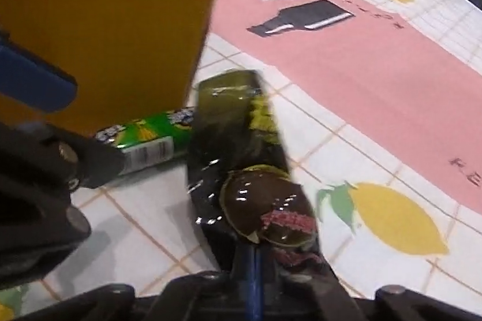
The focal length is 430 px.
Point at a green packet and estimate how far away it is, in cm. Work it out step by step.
Location: (159, 138)
Edge pixels: (142, 119), (154, 165)
Size in pixels = √((154 − 142)² + (165 − 119)²) = 48 px
Actual size ≈ 2.2 cm
Depth = focal length × actual size ÷ size in pixels = 430 × 2.2 ÷ 48 = 19.7 cm
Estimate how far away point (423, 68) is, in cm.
42.2
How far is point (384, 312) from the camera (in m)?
0.09
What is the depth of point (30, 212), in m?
0.08
